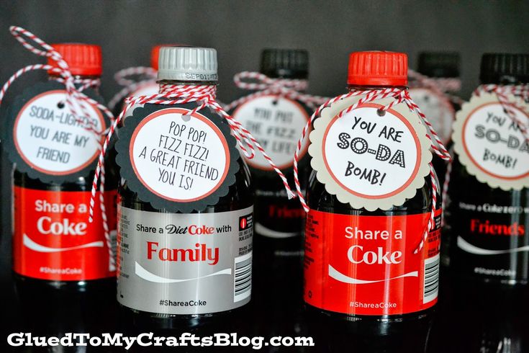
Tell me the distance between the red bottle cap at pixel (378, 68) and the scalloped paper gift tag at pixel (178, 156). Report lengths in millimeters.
113 millimeters
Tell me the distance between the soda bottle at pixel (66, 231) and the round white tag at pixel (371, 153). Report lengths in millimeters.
183 millimeters
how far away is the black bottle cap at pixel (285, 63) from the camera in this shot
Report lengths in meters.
0.628 meters
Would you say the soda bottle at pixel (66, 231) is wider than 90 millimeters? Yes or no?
no
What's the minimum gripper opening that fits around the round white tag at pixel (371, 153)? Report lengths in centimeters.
6.3 centimeters
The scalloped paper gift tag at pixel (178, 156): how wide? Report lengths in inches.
2.4 inches
